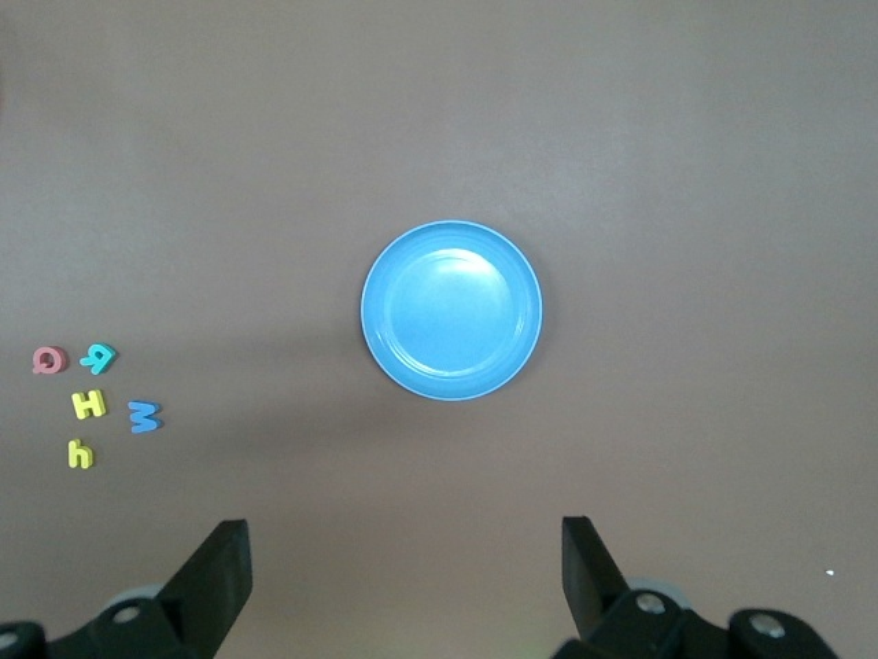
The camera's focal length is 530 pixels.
**Locate a blue plate with one point.**
(452, 309)

